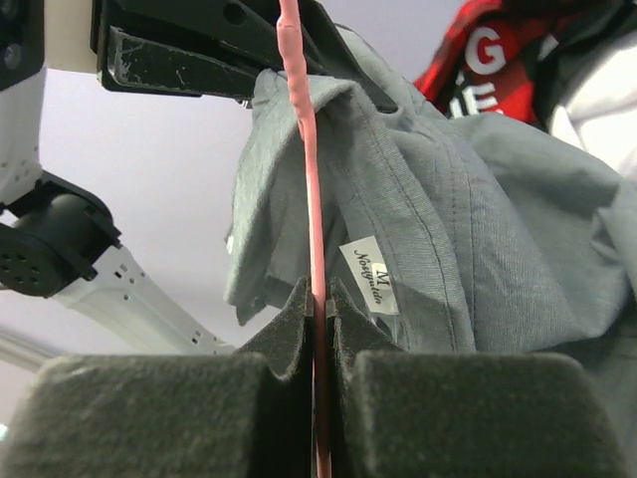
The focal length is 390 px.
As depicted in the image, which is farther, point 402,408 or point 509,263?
point 509,263

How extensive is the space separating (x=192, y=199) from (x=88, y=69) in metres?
0.538

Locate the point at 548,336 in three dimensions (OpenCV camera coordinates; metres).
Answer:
(0.101, 0.041, 0.175)

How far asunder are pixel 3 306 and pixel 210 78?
0.752 m

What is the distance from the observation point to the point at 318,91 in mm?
143

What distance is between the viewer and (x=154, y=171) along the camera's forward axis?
67.8cm

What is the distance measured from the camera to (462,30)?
11.92 inches

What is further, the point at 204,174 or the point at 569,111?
the point at 204,174

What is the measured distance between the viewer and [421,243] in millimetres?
157

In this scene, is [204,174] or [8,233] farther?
[204,174]

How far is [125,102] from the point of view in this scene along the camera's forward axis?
2.117 feet

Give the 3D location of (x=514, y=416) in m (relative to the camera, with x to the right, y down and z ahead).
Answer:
(0.015, 0.014, 0.031)

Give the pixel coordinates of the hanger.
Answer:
(307, 149)

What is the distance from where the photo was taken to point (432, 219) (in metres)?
0.154

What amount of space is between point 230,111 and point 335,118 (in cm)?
57.6

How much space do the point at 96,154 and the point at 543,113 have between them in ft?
2.192

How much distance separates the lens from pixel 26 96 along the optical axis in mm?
279

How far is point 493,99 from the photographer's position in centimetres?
29.7
